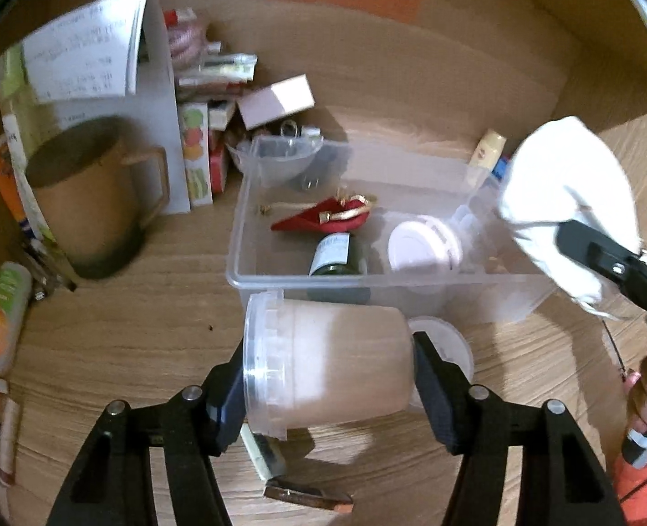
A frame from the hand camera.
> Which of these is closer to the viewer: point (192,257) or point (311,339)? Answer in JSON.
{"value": "point (311,339)"}
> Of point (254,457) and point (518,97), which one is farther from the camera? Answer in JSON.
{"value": "point (518,97)"}
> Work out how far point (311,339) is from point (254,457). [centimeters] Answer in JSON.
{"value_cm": 8.3}
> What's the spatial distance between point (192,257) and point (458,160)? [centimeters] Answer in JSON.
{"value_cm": 41.3}
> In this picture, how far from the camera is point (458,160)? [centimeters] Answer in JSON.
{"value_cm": 40.0}
